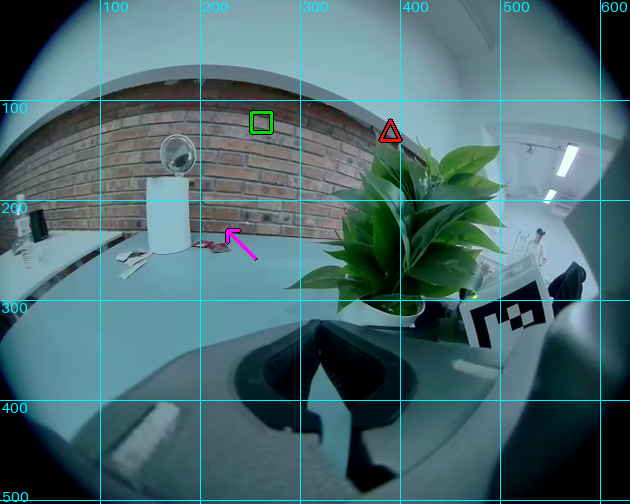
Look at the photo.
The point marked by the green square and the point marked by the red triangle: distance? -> about 62.8 centimeters
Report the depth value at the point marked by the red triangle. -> about 59.9 centimeters
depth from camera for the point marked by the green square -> about 48.0 centimeters
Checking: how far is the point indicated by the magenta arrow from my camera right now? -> about 58.2 centimeters
